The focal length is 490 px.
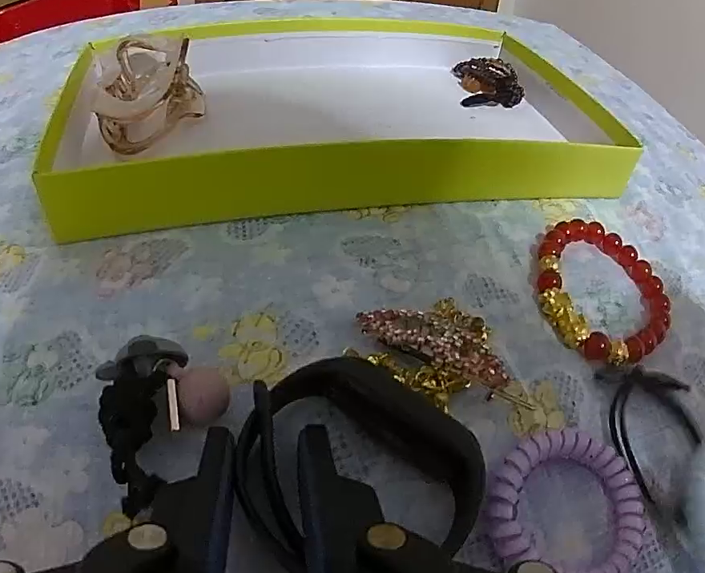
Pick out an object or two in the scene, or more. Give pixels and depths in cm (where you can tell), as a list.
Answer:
- brown hair clip [492,83]: 28.6 cm
- green tray [336,176]: 18.1 cm
- black bangle [374,420]

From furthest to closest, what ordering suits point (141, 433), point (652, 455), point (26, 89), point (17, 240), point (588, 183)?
point (26, 89) → point (588, 183) → point (17, 240) → point (652, 455) → point (141, 433)

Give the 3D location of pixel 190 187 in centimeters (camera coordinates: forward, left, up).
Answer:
(16.7, 5.7, 3.6)

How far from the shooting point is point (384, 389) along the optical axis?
12.6 cm

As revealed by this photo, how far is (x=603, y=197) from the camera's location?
0.234 meters

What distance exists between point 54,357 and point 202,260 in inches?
2.44

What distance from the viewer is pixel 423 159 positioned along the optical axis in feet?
0.609

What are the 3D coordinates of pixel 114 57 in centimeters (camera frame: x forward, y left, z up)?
(21.1, 11.6, 12.0)

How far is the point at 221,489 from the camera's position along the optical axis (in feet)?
0.294

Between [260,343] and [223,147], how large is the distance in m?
0.111

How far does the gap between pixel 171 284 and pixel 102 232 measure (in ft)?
0.131

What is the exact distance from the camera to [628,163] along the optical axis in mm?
220

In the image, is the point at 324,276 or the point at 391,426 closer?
the point at 391,426

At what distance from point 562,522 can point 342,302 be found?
9.9cm

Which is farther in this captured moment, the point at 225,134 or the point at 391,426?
the point at 225,134

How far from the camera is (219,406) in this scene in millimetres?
126

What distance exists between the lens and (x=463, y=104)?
27.5cm

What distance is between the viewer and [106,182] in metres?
0.154
